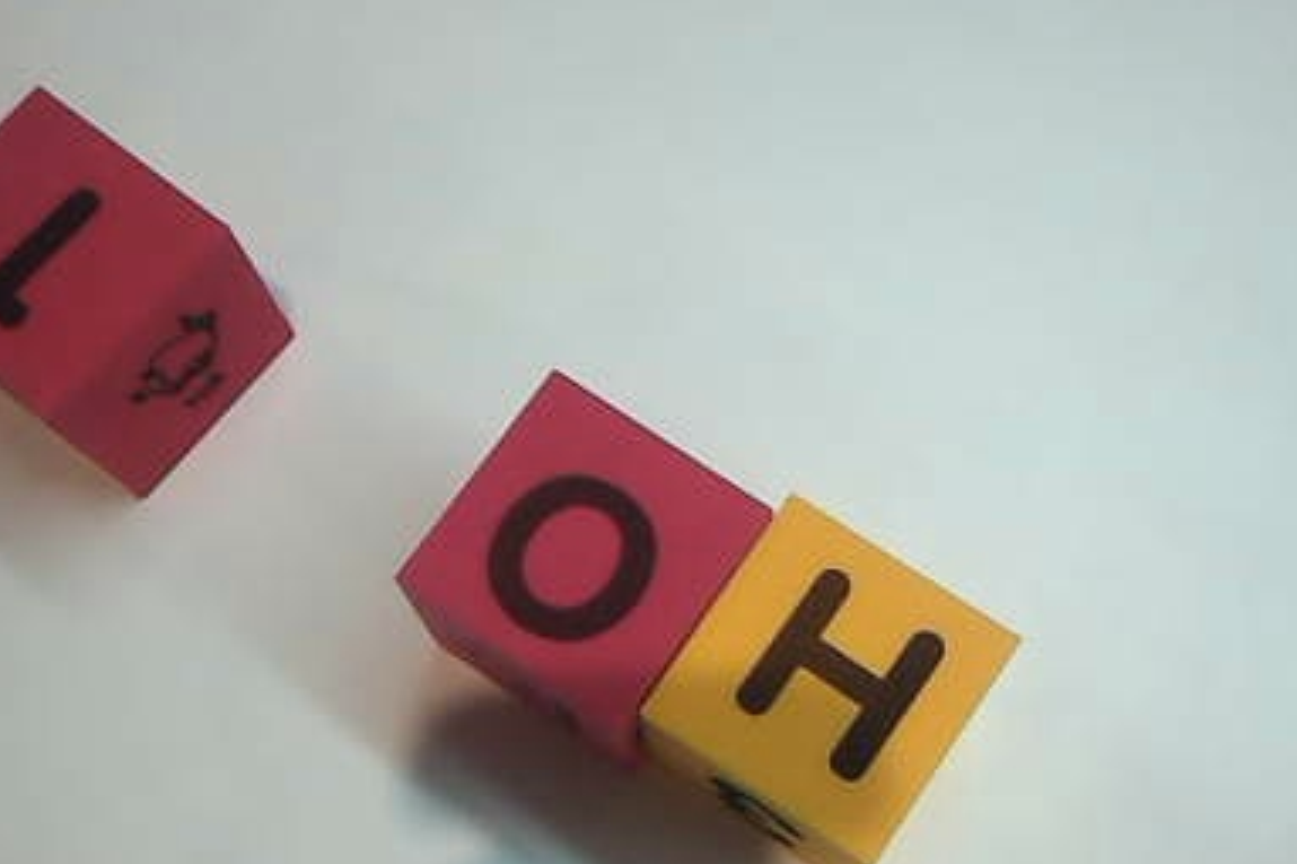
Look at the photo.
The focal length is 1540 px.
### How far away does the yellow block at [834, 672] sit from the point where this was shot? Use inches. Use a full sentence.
In camera coordinates, the yellow block at [834, 672] has a depth of 10.7 inches.

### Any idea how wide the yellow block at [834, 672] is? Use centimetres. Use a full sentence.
The estimated width of the yellow block at [834, 672] is 4.8 centimetres.

